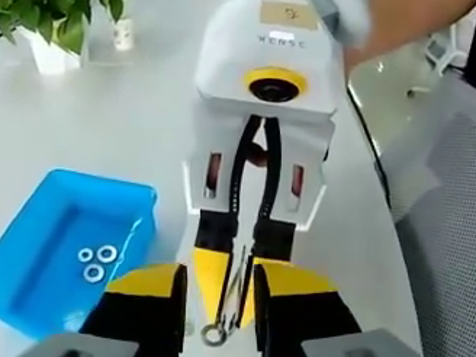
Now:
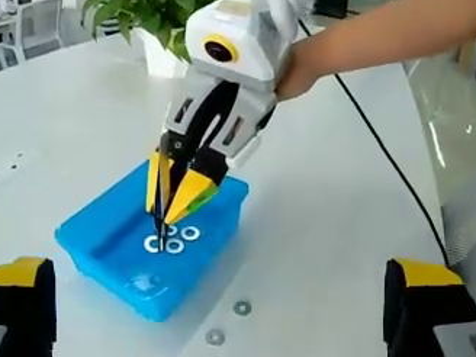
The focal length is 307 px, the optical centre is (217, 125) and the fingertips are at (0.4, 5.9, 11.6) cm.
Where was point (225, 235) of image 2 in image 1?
[143, 248]
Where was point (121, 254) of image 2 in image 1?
[41, 295]
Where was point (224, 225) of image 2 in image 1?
[140, 237]
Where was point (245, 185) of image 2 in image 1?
[152, 188]
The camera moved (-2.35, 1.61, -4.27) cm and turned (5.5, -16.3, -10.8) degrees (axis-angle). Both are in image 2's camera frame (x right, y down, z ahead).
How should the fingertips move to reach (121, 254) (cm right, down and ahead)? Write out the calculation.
Match in image 1: (41, 295)
Lens distortion: too large to triangulate
Estimated depth ≈ 28.1 cm
Right of the camera ≈ -9.8 cm
Down from the camera ≈ 13.2 cm
Offset = (right, down, depth) - fingertips = (-9.8, 13.2, 28.1) - (0.4, 5.9, 11.6) = (-10.2, 7.3, 16.5) cm
Between the fingers? no
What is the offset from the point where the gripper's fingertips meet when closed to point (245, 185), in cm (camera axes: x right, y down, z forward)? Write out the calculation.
Match in image 1: (152, 188)
Lens distortion: small
With the camera's turn undone = (152, 188) rotated by (-5.5, 16.3, 10.8) degrees = (226, 212)
Disparity in y = 212 - 185 = 27 px
Pixels from centre = 212 - 125 = 87 px
Depth = (focal length · move down - pixels from centre · move ahead) / disparity = (307 · 1.61 - 87 · (-4.27)) / 27 = (494.27 - (-371.49)) / 27 = 865.76 / 27 = 32.1 cm
Right of the camera ≈ 3.1 cm
Down from the camera ≈ 6.3 cm
Offset = (right, down, depth) - fingertips = (3.1, 6.3, 32.1) - (0.4, 5.9, 11.6) = (2.7, 0.4, 20.5) cm
Between the fingers? no
